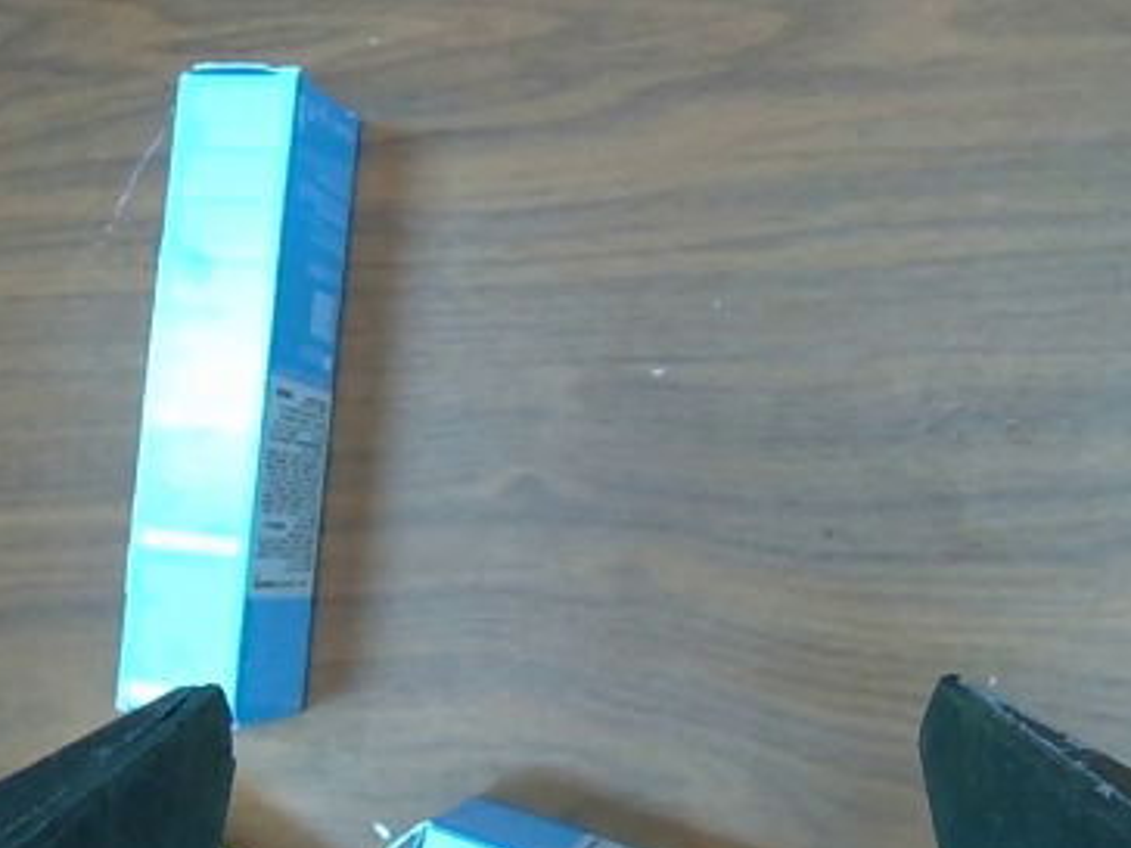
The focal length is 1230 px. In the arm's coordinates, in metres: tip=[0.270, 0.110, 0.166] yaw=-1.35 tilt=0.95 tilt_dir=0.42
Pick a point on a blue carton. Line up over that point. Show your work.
Blue carton: at (265, 153)
Where the gripper would land: (745, 666)
Error right in the image ≈ -0.107 m
Error up in the image ≈ 0.121 m
Image right, in the arm's axes = (cos(yaw), sin(yaw)) = (cos(-1.35), sin(-1.35)) = (0.219, -0.976)
Image up, in the arm's axes = (-sin(yaw), cos(yaw)) = (0.976, 0.219)
Move = error right · image right + error up · image up = -0.107 · (0.219, -0.976) + 0.121 · (0.976, 0.219) = (0.095, 0.131) m
Goal = tip + move = (0.270, 0.110) + (0.095, 0.131) = (0.365, 0.241) m
Distance to move = √(0.095² + 0.131²) = 0.162 m
Lined up to begin with (within 0.02 m)? 0.162 ≥ 0.02, so no
